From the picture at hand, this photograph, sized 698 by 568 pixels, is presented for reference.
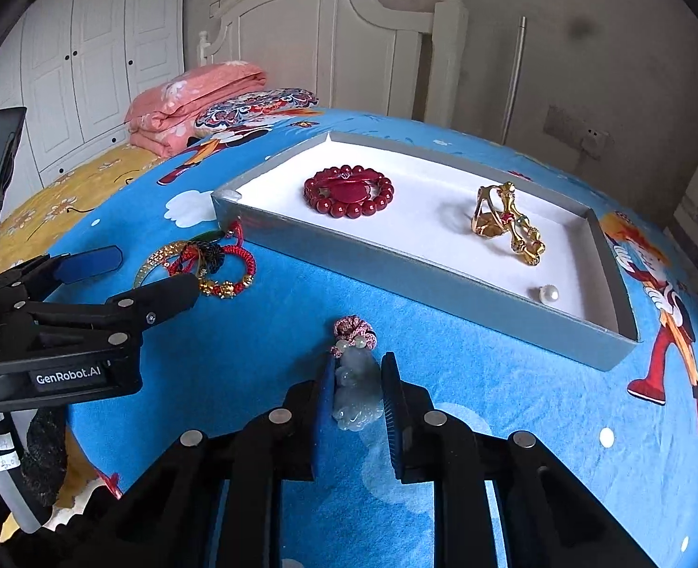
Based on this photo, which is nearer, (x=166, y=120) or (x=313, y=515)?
(x=313, y=515)

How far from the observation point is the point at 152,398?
0.114 meters

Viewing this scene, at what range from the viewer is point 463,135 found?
0.415 metres

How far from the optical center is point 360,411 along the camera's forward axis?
0.106 meters

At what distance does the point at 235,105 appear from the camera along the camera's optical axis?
26.13 inches

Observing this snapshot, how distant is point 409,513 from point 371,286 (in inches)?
4.81

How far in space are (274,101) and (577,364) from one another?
0.819 metres

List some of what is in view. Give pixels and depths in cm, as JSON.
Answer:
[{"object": "jade pendant", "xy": [356, 394], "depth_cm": 10.5}]

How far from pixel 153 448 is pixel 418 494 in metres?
0.119

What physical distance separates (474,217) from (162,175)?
366 mm

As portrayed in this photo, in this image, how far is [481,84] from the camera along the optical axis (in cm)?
60.1

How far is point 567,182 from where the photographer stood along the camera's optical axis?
0.336 metres

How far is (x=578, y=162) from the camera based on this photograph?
0.536 metres

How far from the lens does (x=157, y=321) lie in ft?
0.361

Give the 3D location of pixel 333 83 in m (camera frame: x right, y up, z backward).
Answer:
(-0.060, 0.706, -0.848)

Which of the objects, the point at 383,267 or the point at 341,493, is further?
the point at 383,267

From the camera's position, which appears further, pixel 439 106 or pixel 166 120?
pixel 166 120

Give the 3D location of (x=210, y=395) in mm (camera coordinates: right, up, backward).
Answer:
(-66, -52, -119)
